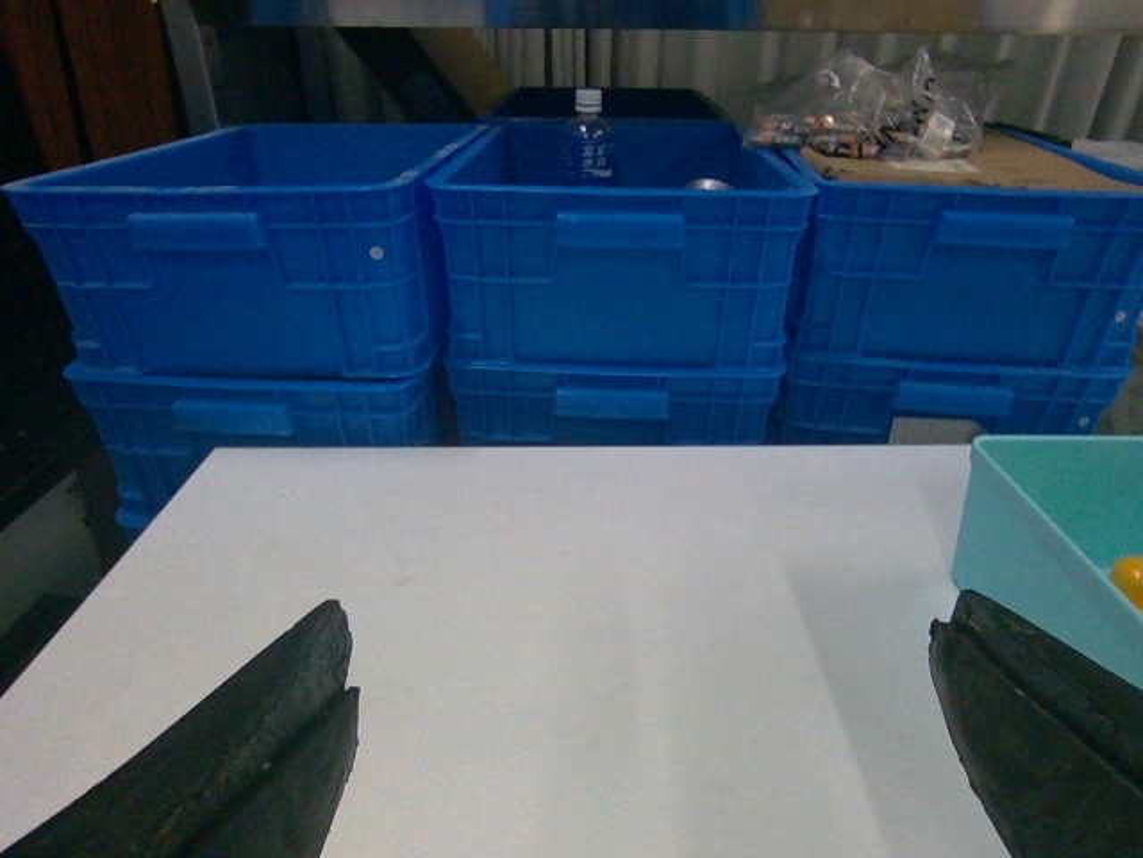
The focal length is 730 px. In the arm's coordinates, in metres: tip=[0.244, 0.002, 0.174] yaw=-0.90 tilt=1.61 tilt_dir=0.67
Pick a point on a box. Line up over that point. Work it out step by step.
Box: pixel (1047, 537)
Where the gripper would land: below the image
Offset right in the image ≈ 0.223 m
Offset up in the image ≈ 0.218 m
Image right, in the arm's axes = (cos(yaw), sin(yaw)) = (cos(-0.90), sin(-0.90)) = (0.622, -0.783)
Image up, in the arm's axes = (-sin(yaw), cos(yaw)) = (0.783, 0.622)
Move = offset right × image right + offset up × image up = 0.223 × (0.622, -0.783) + 0.218 × (0.783, 0.622) = (0.309, -0.039) m
Goal = tip + move = (0.244, 0.002) + (0.309, -0.039) = (0.553, -0.037) m
Length of the move = √(0.309² + (-0.039)²) = 0.311 m
Lined up before the move (within 0.02 m)? 0.311 ≥ 0.02, so no
